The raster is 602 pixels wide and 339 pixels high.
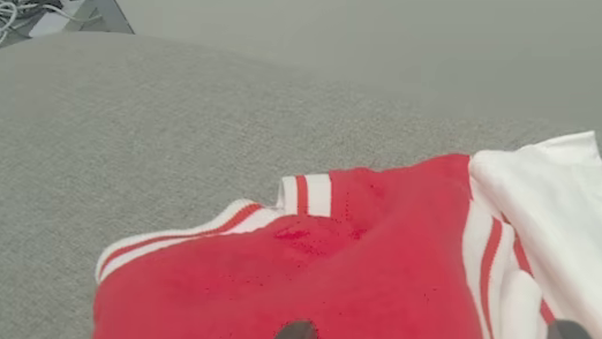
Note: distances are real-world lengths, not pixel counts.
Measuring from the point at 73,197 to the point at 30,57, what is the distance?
0.216 m

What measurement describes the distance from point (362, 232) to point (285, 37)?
66.7 cm

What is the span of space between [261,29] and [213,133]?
56.4 cm

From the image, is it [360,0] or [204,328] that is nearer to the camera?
[204,328]

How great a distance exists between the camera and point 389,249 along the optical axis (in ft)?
0.513

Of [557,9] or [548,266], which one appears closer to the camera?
[548,266]

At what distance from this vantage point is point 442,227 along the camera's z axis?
164 millimetres

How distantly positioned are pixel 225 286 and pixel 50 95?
27.1 cm

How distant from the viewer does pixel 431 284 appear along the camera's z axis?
0.142 m

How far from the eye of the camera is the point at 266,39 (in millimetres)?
850

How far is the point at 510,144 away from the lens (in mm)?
240

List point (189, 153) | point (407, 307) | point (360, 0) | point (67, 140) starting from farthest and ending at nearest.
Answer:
point (360, 0) → point (67, 140) → point (189, 153) → point (407, 307)

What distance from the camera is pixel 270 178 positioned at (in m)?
0.256

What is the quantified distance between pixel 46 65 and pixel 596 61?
45.3 cm

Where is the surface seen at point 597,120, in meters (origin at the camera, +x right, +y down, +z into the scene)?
(0.300, -0.055, 0.558)

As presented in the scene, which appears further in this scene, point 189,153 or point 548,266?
point 189,153

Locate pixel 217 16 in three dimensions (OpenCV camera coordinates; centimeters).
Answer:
(-11.0, -20.7, 89.1)

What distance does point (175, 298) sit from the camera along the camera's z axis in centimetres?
15.8

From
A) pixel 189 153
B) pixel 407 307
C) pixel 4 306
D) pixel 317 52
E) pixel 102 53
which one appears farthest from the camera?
pixel 317 52

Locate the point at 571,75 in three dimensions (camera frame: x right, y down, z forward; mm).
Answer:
(265, -96, 553)

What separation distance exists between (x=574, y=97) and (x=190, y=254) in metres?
0.510

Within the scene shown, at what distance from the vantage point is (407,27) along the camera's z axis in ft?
2.178

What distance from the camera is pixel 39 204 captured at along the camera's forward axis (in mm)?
284
